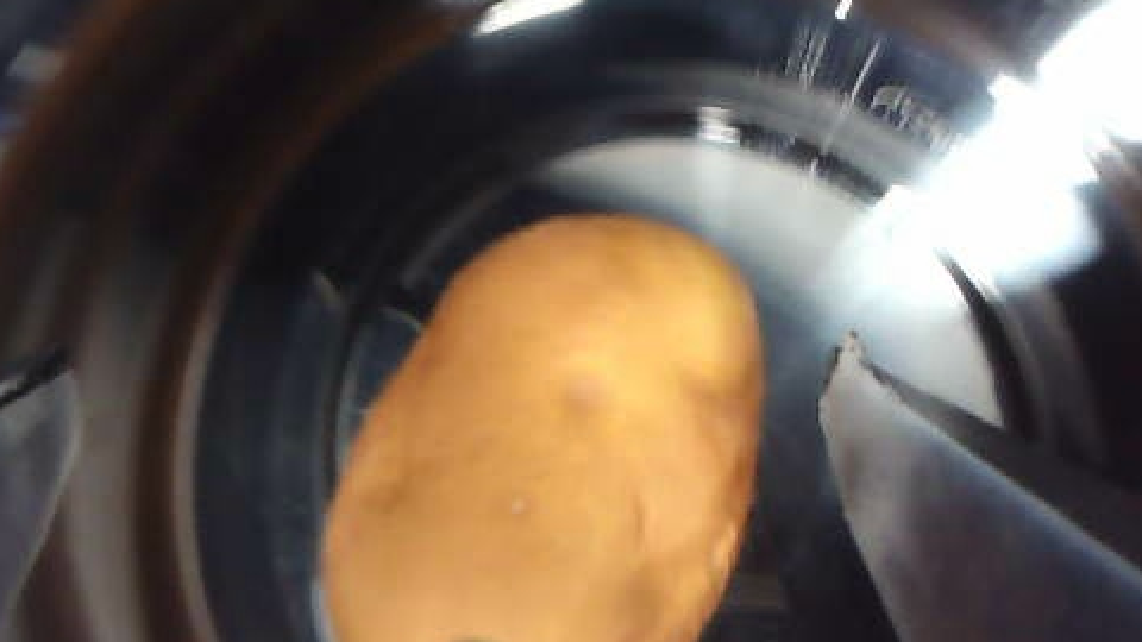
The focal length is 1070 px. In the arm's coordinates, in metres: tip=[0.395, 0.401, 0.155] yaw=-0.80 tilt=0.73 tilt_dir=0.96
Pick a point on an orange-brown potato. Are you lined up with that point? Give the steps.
Orange-brown potato: pixel (555, 436)
Where the gripper would land if lowered vertically: (474, 395)
Error right in the picture ≈ 0.011 m
Error up in the picture ≈ -0.005 m
Picture right, in the arm's axes = (cos(yaw), sin(yaw)) = (cos(-0.80), sin(-0.80)) = (0.697, -0.717)
Picture up, in the arm's axes = (-sin(yaw), cos(yaw)) = (0.717, 0.697)
Move = error right × picture right + error up × picture up = 0.011 × (0.697, -0.717) + (-0.005) × (0.717, 0.697) = (0.004, -0.011) m
Target = tip + move = (0.395, 0.401) + (0.004, -0.011) = (0.399, 0.390) m
Distance to move = √(0.004² + (-0.011)²) = 0.012 m
Lined up (within 0.02 m)? 0.012 < 0.02, so yes
